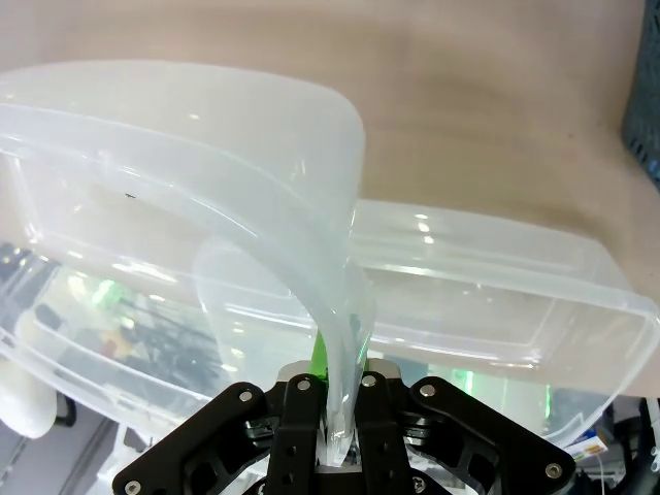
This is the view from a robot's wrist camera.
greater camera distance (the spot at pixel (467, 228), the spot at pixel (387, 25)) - the spot at pixel (467, 228)
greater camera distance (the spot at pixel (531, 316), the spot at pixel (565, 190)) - the spot at pixel (531, 316)
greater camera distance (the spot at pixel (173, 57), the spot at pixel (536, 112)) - the spot at pixel (173, 57)
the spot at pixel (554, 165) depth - 9.1 inches
